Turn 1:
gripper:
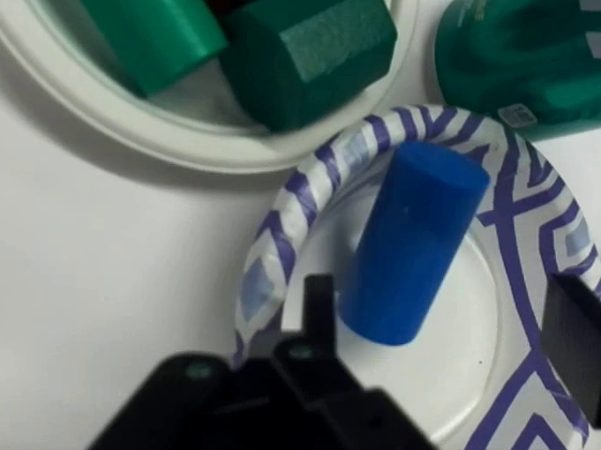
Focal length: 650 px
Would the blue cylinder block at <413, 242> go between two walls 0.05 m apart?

Yes.

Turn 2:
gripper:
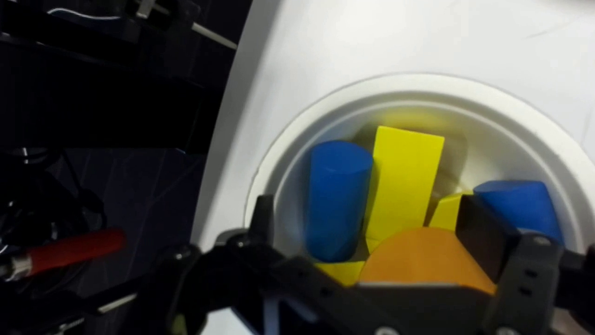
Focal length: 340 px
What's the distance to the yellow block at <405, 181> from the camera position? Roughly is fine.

It's roughly 0.17 m from the lens.

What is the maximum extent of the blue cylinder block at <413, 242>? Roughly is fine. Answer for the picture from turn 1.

Roughly 0.07 m at its longest.

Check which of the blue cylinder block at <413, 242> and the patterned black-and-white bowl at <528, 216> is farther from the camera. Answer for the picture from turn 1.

I'd go with the patterned black-and-white bowl.

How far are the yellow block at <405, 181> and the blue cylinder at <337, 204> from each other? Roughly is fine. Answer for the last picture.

I get 0.04 m.

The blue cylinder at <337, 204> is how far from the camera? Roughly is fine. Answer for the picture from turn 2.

The camera is 0.16 m from the blue cylinder at <337, 204>.

